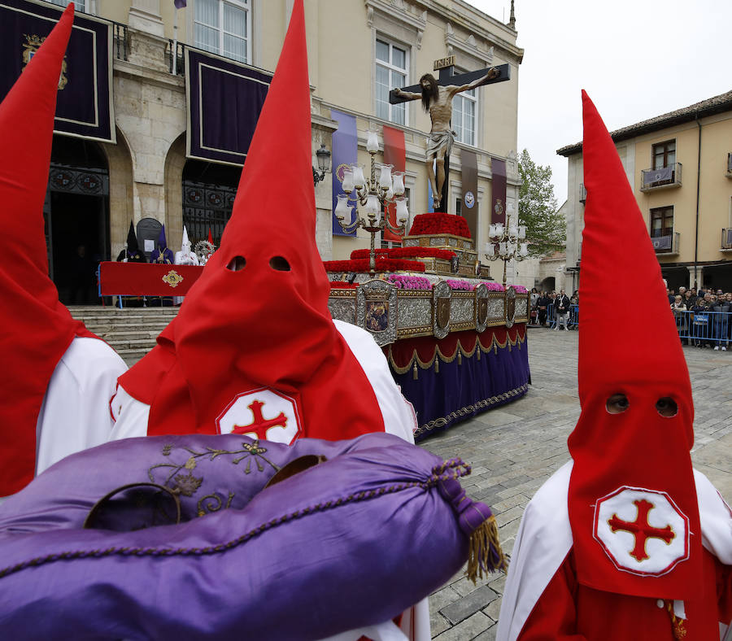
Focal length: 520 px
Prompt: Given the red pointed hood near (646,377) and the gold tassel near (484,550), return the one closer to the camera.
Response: Between the gold tassel near (484,550) and the red pointed hood near (646,377), the nearer to the camera turns out to be the gold tassel.

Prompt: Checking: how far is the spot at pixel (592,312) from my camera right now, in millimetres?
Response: The distance from the camera to the spot at pixel (592,312) is 1037 millimetres.

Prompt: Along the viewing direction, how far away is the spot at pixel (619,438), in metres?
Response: The spot at pixel (619,438) is at a depth of 0.997 metres.

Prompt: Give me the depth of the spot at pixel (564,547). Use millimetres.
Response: From the viewpoint of this photo, the spot at pixel (564,547) is 1019 millimetres away.

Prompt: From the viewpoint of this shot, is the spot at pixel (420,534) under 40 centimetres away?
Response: No

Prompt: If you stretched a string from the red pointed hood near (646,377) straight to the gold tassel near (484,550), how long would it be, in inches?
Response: Straight-line distance, the red pointed hood near (646,377) to the gold tassel near (484,550): 19.0 inches.

